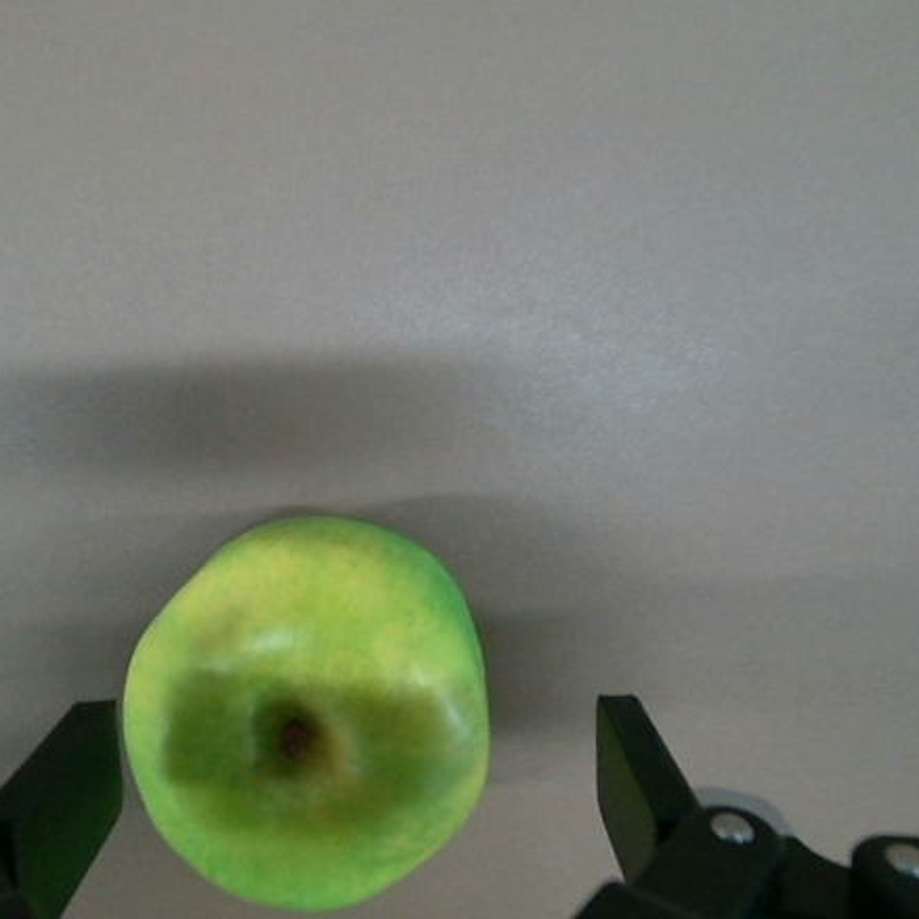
The side offset from the fingertips to the apple located at x=307, y=647 works out to 1 cm to the left.
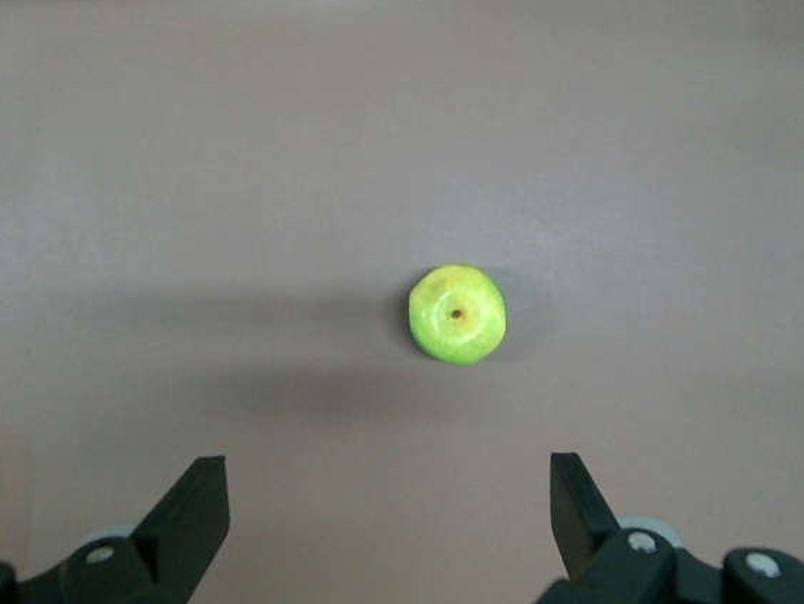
The side offset from the fingertips to the apple located at x=456, y=311 works out to 4 cm to the right.
